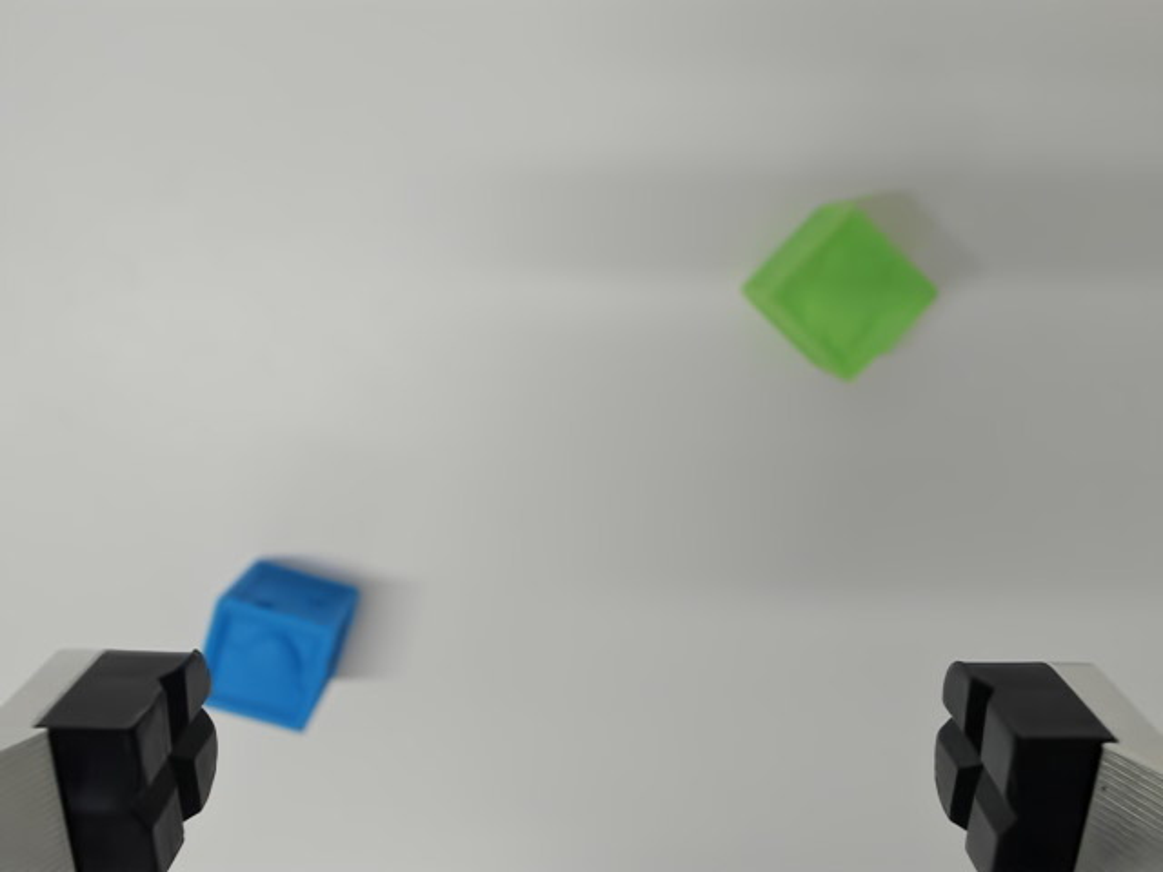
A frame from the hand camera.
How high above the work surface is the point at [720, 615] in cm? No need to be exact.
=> 0 centimeters
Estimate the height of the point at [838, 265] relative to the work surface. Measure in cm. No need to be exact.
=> 4 centimeters
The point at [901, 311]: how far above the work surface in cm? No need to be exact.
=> 5 centimeters
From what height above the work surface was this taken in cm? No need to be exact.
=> 45 centimeters
